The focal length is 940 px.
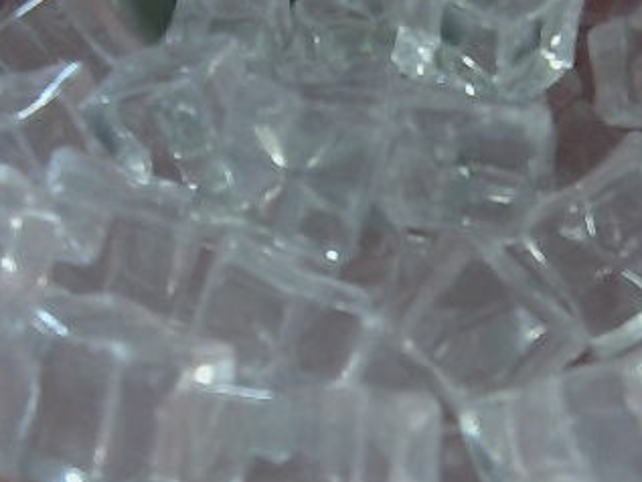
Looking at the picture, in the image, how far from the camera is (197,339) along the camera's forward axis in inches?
5.14

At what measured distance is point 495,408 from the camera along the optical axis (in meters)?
0.113

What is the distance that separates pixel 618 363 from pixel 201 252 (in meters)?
0.072

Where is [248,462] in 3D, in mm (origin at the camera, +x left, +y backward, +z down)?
(9, -110, 26)

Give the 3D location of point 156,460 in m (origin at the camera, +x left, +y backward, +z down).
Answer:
(0.020, -0.113, 0.026)

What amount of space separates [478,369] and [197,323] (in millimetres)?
43

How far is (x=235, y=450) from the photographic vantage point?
0.112 metres

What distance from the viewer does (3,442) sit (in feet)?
0.375

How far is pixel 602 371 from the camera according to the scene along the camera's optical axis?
120 millimetres

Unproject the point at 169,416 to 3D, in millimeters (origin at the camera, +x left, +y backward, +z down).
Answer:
(19, -116, 22)

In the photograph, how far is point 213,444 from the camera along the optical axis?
113 mm

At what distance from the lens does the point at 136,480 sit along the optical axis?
112 mm

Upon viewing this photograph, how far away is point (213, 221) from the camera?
165mm

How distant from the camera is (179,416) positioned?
0.381ft
